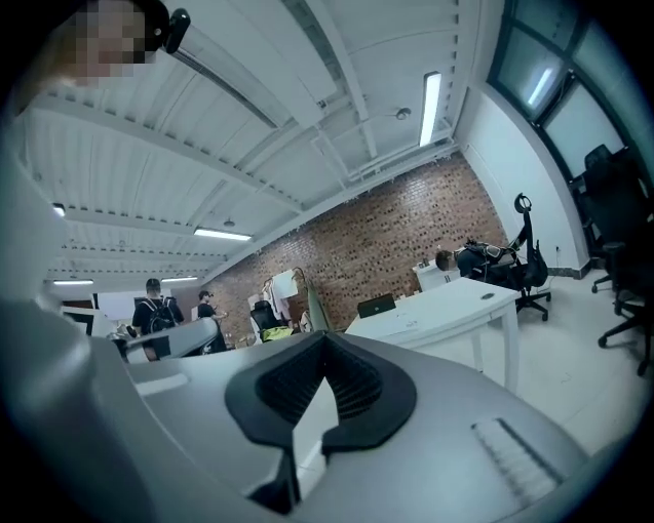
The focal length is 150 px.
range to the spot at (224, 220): 110.7 inches
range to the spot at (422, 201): 91.8 inches
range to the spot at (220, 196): 81.8 inches
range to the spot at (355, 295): 111.1 inches
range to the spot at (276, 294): 114.9 inches
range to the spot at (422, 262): 92.3 inches
